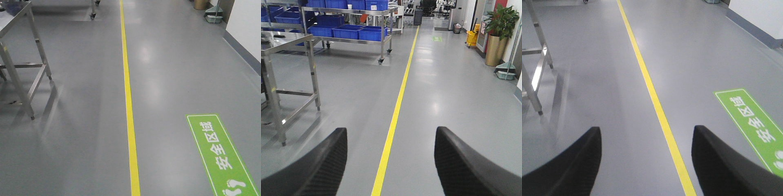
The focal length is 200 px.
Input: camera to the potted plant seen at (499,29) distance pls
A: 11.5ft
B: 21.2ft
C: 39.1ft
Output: A: 11.5ft
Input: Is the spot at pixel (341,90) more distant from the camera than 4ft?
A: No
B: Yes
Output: B: Yes
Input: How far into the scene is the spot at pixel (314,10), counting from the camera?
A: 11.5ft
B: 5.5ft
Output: A: 11.5ft
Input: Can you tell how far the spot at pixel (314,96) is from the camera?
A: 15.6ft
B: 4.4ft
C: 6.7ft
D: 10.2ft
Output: C: 6.7ft
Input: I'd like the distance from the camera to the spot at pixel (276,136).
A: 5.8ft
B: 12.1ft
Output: A: 5.8ft
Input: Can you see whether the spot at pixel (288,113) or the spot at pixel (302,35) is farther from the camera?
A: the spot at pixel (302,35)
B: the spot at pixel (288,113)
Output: B: the spot at pixel (288,113)
